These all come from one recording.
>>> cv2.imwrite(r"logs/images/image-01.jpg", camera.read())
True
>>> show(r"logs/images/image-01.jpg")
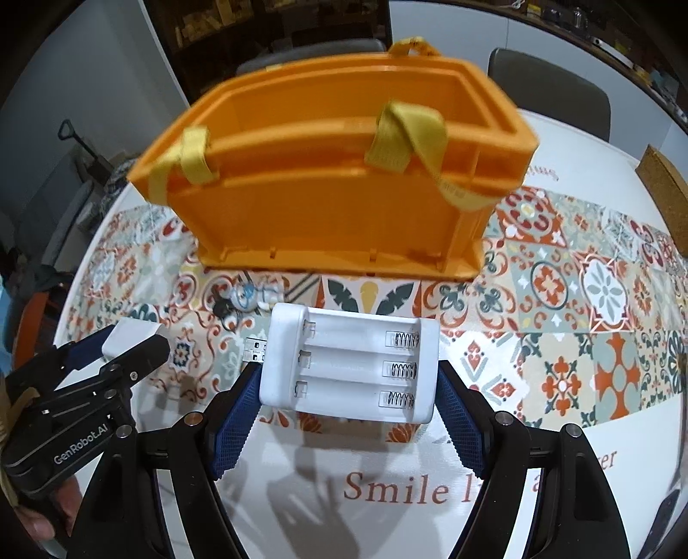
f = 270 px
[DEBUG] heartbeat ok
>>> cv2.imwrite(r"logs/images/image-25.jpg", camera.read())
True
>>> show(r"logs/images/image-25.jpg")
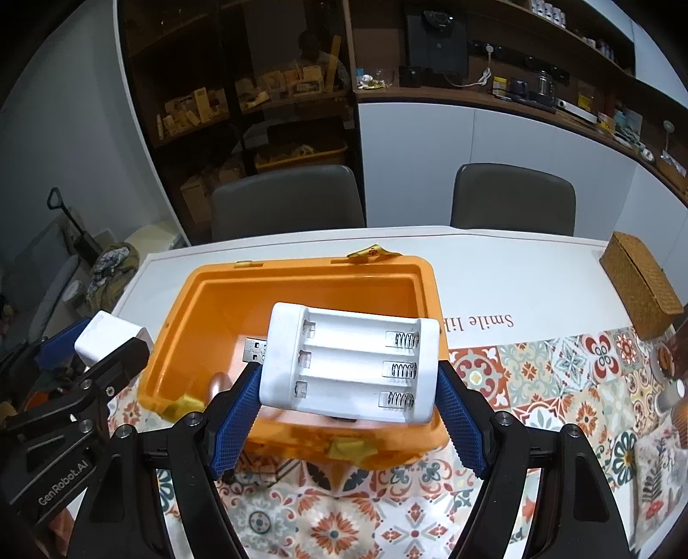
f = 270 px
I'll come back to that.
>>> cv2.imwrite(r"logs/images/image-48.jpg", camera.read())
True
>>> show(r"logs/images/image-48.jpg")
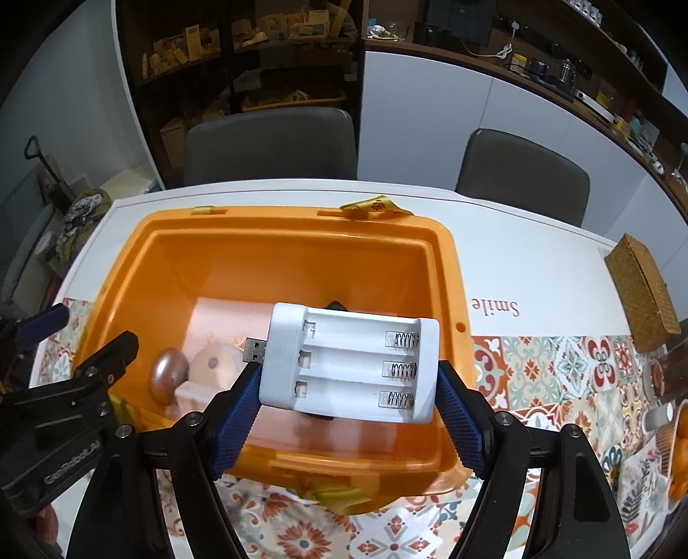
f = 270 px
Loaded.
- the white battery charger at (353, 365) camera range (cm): 11.2
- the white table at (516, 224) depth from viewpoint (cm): 43.6
